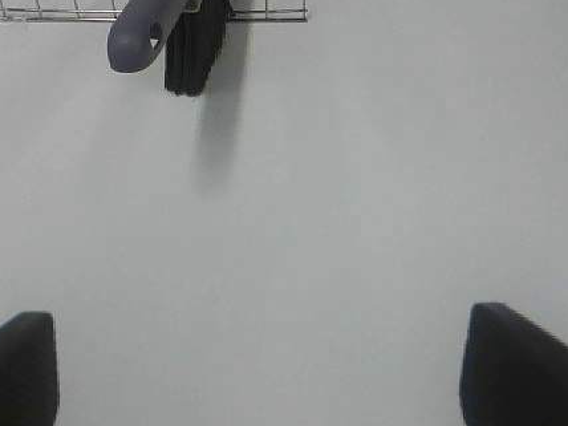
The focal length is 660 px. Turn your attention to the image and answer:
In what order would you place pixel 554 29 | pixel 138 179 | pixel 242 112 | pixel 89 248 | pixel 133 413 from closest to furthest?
pixel 133 413
pixel 89 248
pixel 138 179
pixel 242 112
pixel 554 29

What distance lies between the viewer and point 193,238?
0.462m

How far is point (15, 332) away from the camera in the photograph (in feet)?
0.342

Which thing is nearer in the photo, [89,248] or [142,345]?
[142,345]

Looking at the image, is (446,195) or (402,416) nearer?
(402,416)

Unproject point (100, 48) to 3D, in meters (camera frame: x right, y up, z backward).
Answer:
(-0.172, 0.154, -0.609)

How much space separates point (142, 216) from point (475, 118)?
0.277 m

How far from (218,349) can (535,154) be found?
28.6 centimetres

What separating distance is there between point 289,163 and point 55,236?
180 millimetres

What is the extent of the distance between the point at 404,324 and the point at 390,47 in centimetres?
29.2

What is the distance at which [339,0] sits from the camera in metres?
0.660

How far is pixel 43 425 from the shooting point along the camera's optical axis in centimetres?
11.2

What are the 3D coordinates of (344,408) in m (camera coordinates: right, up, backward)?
(0.034, -0.109, -0.382)

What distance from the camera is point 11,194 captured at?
0.488 metres

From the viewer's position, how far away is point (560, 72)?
1.911 feet

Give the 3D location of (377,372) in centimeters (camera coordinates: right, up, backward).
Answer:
(5.4, -9.3, -39.7)

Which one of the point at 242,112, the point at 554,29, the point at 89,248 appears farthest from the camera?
the point at 554,29

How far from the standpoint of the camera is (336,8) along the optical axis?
65.1 centimetres

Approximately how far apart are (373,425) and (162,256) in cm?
17.4

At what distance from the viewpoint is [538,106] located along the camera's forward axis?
0.552 metres

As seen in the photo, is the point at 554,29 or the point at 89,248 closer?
the point at 89,248

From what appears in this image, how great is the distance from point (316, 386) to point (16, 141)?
312 millimetres

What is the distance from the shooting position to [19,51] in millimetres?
605
